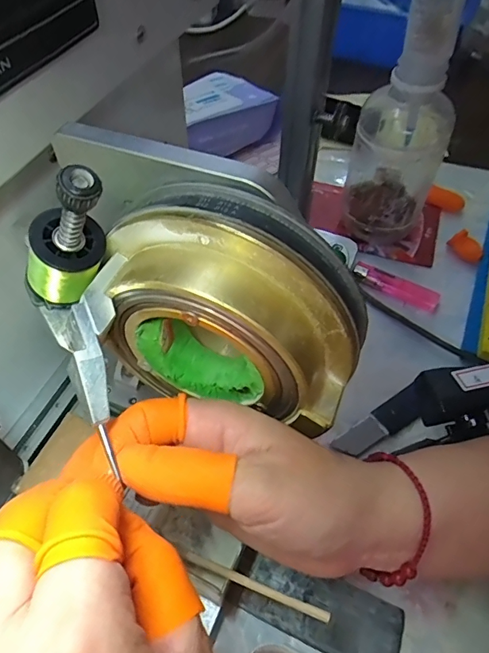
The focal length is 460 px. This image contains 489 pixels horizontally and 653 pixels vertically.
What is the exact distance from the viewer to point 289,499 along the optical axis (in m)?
0.157

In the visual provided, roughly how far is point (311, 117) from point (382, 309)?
0.170 metres

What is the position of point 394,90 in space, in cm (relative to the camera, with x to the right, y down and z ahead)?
(11.6, -18.2, 35.8)

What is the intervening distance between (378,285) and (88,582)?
0.359 m

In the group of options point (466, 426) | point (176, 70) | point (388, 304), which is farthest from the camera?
point (388, 304)

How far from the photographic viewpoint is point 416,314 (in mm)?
390

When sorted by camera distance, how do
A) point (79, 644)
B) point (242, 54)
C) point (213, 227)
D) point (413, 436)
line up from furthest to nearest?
1. point (242, 54)
2. point (413, 436)
3. point (213, 227)
4. point (79, 644)

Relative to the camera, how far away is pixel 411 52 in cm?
32.9

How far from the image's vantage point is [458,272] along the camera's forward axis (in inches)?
16.41

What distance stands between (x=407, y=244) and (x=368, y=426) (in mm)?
203

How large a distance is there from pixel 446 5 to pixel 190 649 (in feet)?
1.274

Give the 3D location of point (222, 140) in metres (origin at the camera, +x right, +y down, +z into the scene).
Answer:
(-0.023, -0.199, 0.489)

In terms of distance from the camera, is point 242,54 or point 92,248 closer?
point 92,248

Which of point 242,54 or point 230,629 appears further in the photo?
point 242,54

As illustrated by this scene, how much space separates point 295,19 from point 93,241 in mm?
202

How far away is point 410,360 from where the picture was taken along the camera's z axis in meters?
0.366

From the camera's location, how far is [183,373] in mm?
210

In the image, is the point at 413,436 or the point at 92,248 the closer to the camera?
the point at 92,248

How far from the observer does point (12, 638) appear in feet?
0.304

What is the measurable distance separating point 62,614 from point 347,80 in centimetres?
64.1

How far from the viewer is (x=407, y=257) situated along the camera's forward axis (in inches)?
17.14

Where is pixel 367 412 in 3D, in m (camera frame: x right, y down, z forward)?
(0.091, 0.063, 0.337)

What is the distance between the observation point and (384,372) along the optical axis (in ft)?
1.186
